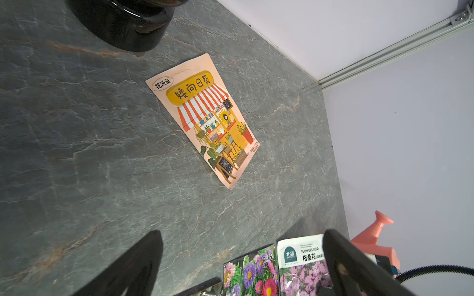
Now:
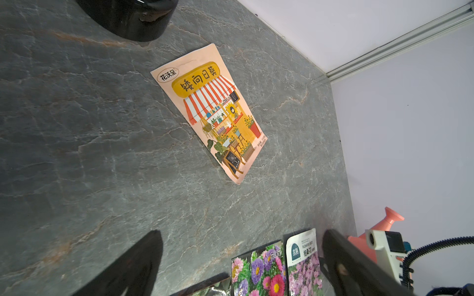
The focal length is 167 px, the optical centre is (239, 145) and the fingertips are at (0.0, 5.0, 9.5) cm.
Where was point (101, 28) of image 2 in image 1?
[98, 39]
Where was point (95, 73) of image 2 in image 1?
[92, 82]
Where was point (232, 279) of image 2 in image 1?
[224, 284]
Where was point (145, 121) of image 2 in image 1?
[140, 128]
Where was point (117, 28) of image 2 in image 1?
[114, 39]
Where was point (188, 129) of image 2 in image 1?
[181, 136]
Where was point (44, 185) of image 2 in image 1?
[38, 191]
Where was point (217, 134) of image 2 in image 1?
[210, 140]
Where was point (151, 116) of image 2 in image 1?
[146, 123]
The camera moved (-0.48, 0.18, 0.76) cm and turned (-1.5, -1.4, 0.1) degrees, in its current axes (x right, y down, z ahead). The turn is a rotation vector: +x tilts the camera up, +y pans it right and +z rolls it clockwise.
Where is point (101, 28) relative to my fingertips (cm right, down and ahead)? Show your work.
In image 1: (98, 39)
Lens distortion: small
Without the rotation = (98, 39) rotated by (1.5, 1.4, -0.1) degrees = (102, 35)
Disparity in y = 35 − 28 = 7 px, too small to triangulate
Depth by eye ≈ 16.5 cm
Right of the camera ≈ -13.7 cm
Down from the camera ≈ -10.9 cm
Offset = (right, down, depth) − fingertips = (-13.7, -10.9, 16.5) − (0.0, 5.0, 9.5) = (-13.7, -15.9, 7.0) cm
Would the fingertips close on that exact spot? no
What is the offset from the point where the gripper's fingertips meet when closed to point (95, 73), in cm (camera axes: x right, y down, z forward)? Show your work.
In image 1: (92, 82)
Lens distortion: small
Without the rotation = (92, 82) rotated by (1.5, 1.4, -0.1) degrees = (98, 79)
Disparity in y = 79 − 73 = 6 px, too small to triangulate
Depth by eye ≈ 15.6 cm
Right of the camera ≈ -13.5 cm
Down from the camera ≈ -6.4 cm
Offset = (right, down, depth) − fingertips = (-13.5, -6.4, 15.6) − (0.0, 5.0, 9.5) = (-13.5, -11.4, 6.1) cm
Would the fingertips close on that exact spot? no
